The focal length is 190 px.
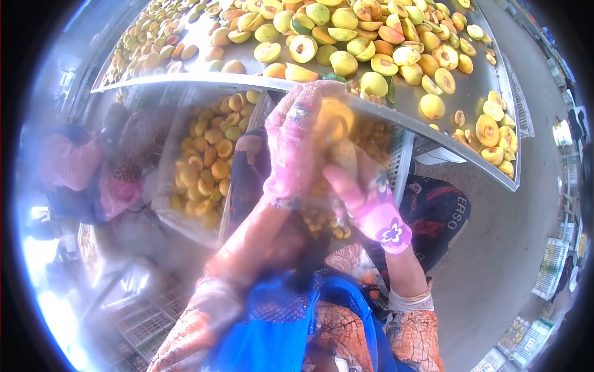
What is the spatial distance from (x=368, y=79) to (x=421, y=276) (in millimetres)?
363

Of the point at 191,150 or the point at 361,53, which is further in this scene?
the point at 191,150

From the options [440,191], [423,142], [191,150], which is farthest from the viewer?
[191,150]

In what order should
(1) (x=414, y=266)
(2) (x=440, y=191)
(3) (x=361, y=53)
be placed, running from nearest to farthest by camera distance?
(1) (x=414, y=266) → (2) (x=440, y=191) → (3) (x=361, y=53)

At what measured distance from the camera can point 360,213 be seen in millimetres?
193

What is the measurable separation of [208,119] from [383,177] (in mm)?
630

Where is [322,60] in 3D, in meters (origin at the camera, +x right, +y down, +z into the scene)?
(0.036, -0.280, 0.336)

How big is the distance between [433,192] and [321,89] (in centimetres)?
27.7

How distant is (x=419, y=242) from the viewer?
0.904 ft

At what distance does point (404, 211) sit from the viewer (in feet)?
1.133

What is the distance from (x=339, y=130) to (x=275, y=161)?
0.253 feet

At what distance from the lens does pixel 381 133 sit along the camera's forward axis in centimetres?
60.0

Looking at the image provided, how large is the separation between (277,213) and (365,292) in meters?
0.238

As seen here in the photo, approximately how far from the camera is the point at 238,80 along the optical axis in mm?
334

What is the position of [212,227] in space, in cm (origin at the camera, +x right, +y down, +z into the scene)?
(-31.8, 12.3, 58.4)

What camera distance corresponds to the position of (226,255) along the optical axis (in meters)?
0.258

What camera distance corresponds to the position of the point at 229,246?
0.262 meters

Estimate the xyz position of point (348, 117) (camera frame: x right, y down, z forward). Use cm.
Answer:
(4.6, -7.8, 18.9)

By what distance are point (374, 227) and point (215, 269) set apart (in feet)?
0.797

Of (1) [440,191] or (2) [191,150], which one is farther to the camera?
(2) [191,150]

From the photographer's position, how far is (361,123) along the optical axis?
24.18 inches

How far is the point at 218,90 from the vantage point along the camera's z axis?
593mm

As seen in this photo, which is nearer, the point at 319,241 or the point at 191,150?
the point at 319,241
